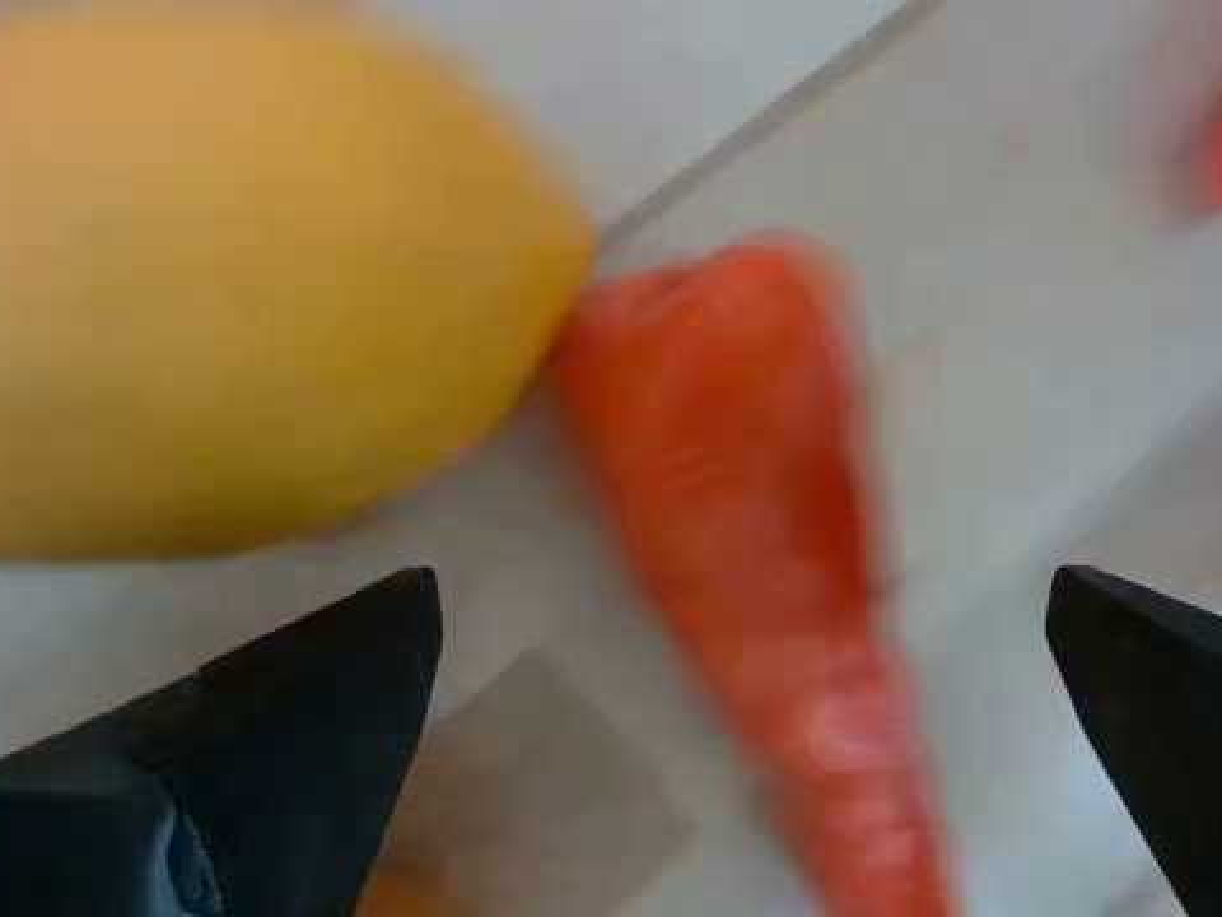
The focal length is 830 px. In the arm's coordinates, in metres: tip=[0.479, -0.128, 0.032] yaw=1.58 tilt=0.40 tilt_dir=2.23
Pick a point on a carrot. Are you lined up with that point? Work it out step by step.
Carrot: pixel (767, 561)
Where the gripper would land: (746, 610)
Offset right in the image ≈ -0.001 m
Offset up in the image ≈ 0.008 m
Image right, in the arm's axes = (cos(yaw), sin(yaw)) = (cos(1.58), sin(1.58)) = (-0.009, 1.000)
Image up, in the arm's axes = (-sin(yaw), cos(yaw)) = (-1.000, -0.009)
Move = offset right × image right + offset up × image up = -0.001 × (-0.009, 1.000) + 0.008 × (-1.000, -0.009) = (-0.008, -0.001) m
Goal = tip + move = (0.479, -0.128) + (-0.008, -0.001) = (0.471, -0.129) m
Length of the move = √((-0.008)² + (-0.001)²) = 0.008 m
Lined up (within 0.02 m)? 0.008 < 0.02, so yes
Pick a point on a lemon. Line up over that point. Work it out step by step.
Lemon: pixel (182, 268)
Where the gripper would land: (746, 610)
Offset right in the image ≈ -0.061 m
Offset up in the image ≈ 0.040 m
Image right, in the arm's axes = (cos(yaw), sin(yaw)) = (cos(1.58), sin(1.58)) = (-0.009, 1.000)
Image up, in the arm's axes = (-sin(yaw), cos(yaw)) = (-1.000, -0.009)
Move = offset right × image right + offset up × image up = -0.061 × (-0.009, 1.000) + 0.040 × (-1.000, -0.009) = (-0.039, -0.061) m
Goal = tip + move = (0.479, -0.128) + (-0.039, -0.061) = (0.440, -0.189) m
Length of the move = √((-0.039)² + (-0.061)²) = 0.072 m
Already lined up (within 0.02 m)? 0.072 ≥ 0.02, so no
